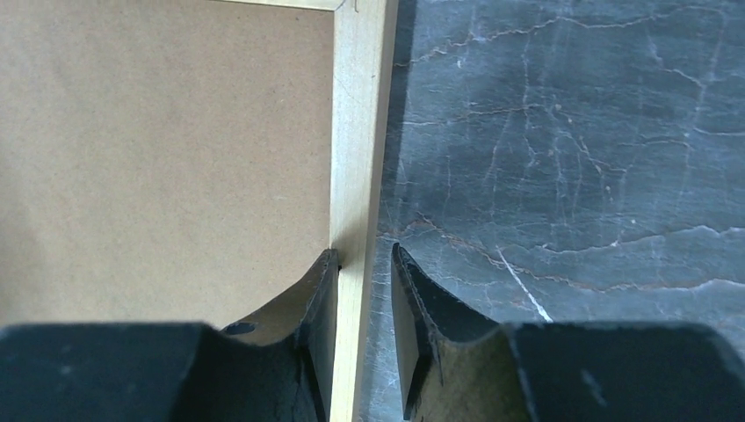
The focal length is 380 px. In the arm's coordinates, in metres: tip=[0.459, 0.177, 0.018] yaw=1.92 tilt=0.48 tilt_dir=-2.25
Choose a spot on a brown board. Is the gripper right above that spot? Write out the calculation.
Brown board: at (166, 94)
Spot straight below the gripper: (373, 241)
Gap right in the picture ≈ -0.085 m
Gap up in the picture ≈ 0.056 m
Picture right, in the arm's axes = (cos(yaw), sin(yaw)) = (cos(1.92), sin(1.92)) = (-0.342, 0.940)
Picture up, in the arm's axes = (-sin(yaw), cos(yaw)) = (-0.940, -0.342)
Move = gap right * picture right + gap up * picture up = -0.085 * (-0.342, 0.940) + 0.056 * (-0.940, -0.342) = (-0.024, -0.099) m
Goal = tip + move = (0.459, 0.177) + (-0.024, -0.099) = (0.435, 0.078) m
Distance to move = sqrt((-0.024)^2 + (-0.099)^2) = 0.102 m
Lined up (within 0.02 m)? 0.102 >= 0.02, so no
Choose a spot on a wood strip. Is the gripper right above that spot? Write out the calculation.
Wood strip: at (358, 31)
Spot straight below the gripper: (373, 241)
Gap right in the picture ≈ -0.005 m
Gap up in the picture ≈ 0.080 m
Picture right, in the arm's axes = (cos(yaw), sin(yaw)) = (cos(1.92), sin(1.92)) = (-0.342, 0.940)
Picture up, in the arm's axes = (-sin(yaw), cos(yaw)) = (-0.940, -0.342)
Move = gap right * picture right + gap up * picture up = -0.005 * (-0.342, 0.940) + 0.080 * (-0.940, -0.342) = (-0.073, -0.032) m
Goal = tip + move = (0.459, 0.177) + (-0.073, -0.032) = (0.386, 0.145) m
Distance to move = sqrt((-0.073)^2 + (-0.032)^2) = 0.080 m
Lined up (within 0.02 m)? 0.080 >= 0.02, so no
